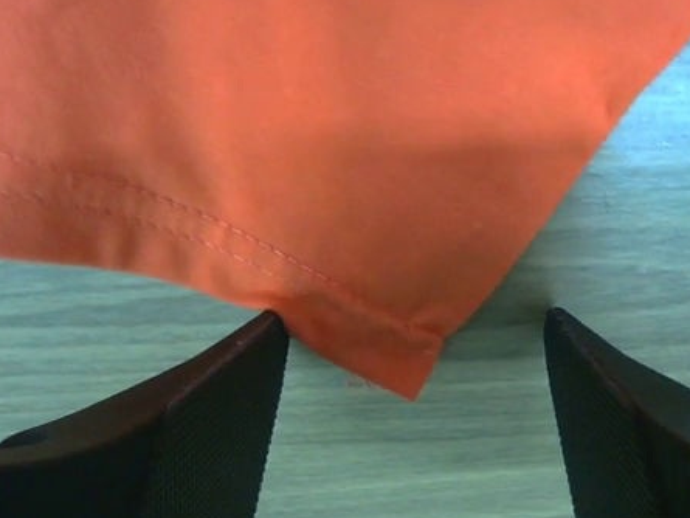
### Is the gripper's aim off the cloth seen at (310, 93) by no more than 0.03 metres?
no

